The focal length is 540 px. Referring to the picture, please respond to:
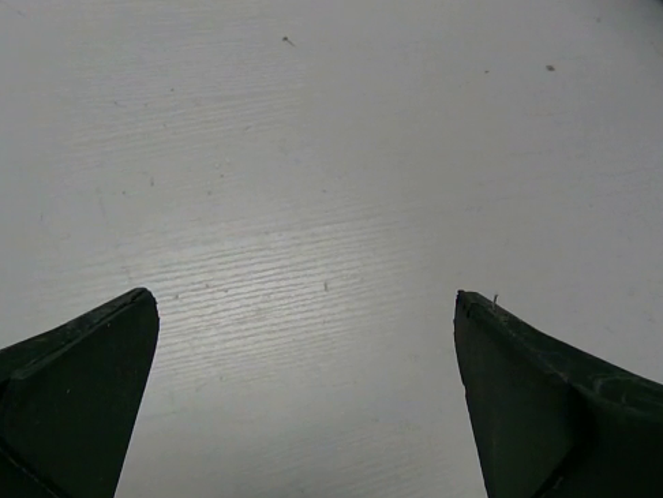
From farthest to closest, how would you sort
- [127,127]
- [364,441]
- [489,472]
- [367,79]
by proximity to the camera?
1. [367,79]
2. [127,127]
3. [364,441]
4. [489,472]

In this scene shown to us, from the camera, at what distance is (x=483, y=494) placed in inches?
12.59

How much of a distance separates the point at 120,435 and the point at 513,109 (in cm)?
36.1

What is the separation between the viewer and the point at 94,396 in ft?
0.360

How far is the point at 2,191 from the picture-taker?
12.24 inches

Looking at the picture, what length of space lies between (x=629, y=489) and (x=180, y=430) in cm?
27.1

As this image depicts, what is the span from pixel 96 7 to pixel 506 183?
30.7 cm

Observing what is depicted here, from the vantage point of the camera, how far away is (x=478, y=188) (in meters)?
0.374

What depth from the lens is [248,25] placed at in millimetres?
373

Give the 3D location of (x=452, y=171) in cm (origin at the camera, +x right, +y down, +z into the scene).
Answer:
(8.4, -5.4, 37.4)

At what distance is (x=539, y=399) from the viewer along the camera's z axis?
9.0 centimetres

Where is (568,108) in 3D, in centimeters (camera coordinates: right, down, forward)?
(18.0, -10.7, 40.8)

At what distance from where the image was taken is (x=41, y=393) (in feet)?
0.295

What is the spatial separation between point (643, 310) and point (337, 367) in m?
0.221

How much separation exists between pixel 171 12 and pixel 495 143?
24.6 cm

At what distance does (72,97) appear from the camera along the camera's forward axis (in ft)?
1.097

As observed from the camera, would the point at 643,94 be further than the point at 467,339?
Yes

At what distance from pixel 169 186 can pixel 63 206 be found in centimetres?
6.3

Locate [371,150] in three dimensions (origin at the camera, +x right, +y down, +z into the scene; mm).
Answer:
(27, -67, 365)

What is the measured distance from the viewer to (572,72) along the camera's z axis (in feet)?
1.370

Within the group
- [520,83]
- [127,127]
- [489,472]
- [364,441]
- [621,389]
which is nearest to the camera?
[621,389]

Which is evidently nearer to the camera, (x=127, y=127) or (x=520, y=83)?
(x=127, y=127)
